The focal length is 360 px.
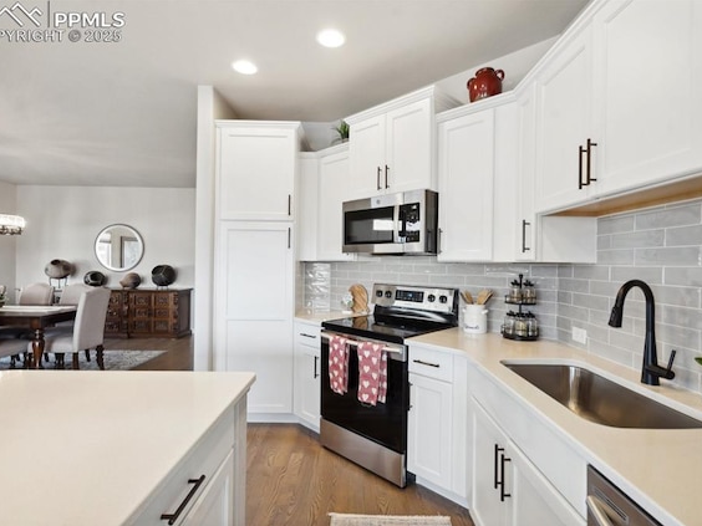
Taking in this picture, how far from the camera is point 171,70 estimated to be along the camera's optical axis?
8.64 ft

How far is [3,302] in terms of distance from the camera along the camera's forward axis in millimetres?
4372

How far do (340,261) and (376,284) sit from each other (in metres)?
0.46

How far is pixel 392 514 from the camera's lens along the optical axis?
1866 millimetres

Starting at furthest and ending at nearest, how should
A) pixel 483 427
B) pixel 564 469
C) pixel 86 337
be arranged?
pixel 86 337
pixel 483 427
pixel 564 469

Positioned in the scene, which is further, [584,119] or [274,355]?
[274,355]

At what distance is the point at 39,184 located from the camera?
6770mm

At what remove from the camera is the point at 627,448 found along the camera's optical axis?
2.77 ft

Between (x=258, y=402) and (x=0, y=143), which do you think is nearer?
(x=258, y=402)

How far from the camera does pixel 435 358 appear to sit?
6.27 feet

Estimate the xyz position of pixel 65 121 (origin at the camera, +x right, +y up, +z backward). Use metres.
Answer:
(-2.89, 1.44, -3.77)

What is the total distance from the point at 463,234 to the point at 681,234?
1.04 meters

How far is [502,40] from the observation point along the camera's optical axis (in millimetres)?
2166

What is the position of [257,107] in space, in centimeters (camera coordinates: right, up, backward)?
(-83, 139, -325)

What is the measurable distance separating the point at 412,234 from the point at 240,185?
148cm

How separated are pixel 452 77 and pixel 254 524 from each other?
3.08 meters

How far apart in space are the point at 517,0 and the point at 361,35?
2.84ft

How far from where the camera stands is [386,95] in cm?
295

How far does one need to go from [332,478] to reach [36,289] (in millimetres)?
5291

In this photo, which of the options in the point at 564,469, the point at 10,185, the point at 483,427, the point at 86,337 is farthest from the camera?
the point at 10,185

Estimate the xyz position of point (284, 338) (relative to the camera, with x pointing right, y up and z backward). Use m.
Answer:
(-0.53, -0.61, -2.88)

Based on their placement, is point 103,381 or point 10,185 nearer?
point 103,381

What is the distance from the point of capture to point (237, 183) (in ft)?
9.49
